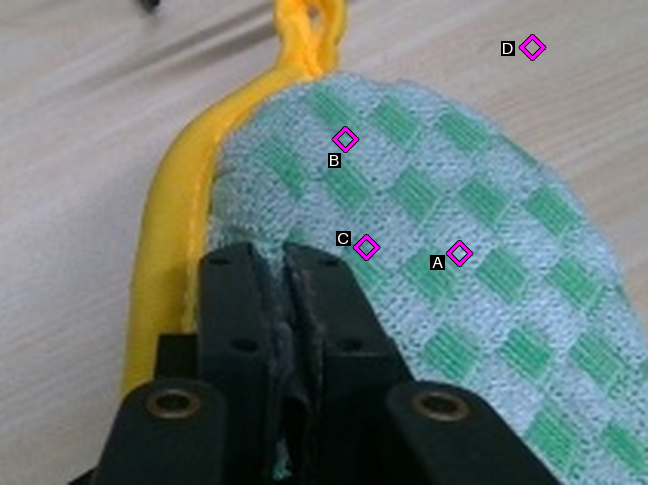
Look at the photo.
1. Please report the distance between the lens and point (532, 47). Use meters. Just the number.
0.20
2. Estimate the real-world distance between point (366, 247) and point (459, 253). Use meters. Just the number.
0.02
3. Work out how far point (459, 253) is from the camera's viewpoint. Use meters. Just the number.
0.14
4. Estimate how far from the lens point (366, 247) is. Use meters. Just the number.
0.14
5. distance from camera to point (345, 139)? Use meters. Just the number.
0.16
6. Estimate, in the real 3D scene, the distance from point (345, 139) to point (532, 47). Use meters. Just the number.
0.08
